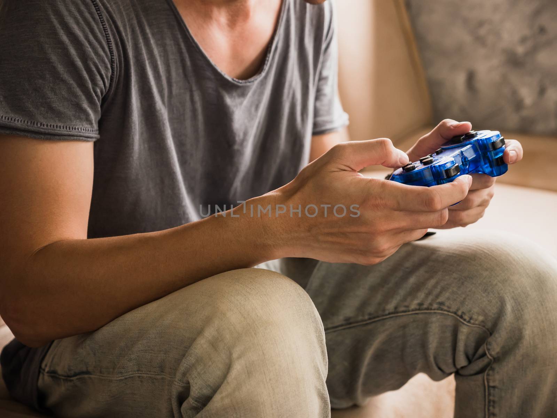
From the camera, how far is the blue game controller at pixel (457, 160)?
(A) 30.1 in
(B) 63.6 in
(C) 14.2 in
A
